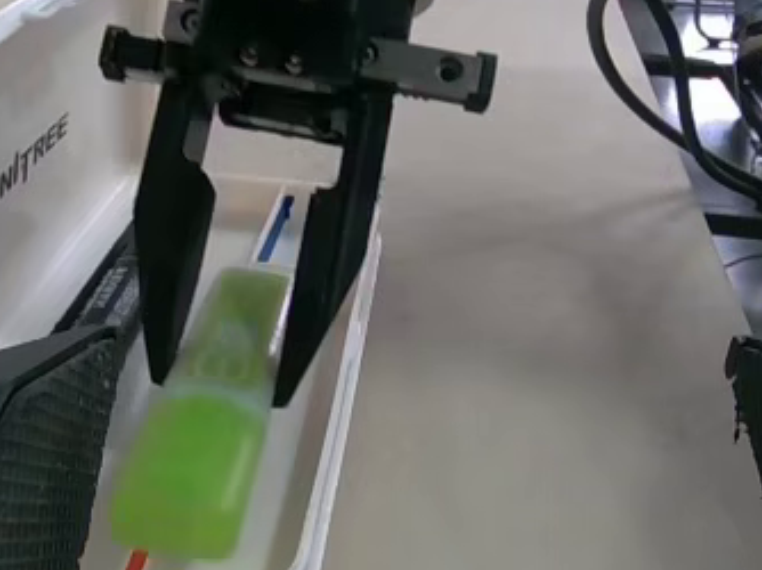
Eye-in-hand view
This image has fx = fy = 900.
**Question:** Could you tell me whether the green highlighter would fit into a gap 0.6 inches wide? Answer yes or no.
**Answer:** No.

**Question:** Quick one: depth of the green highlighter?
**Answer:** The depth is 8.4 inches.

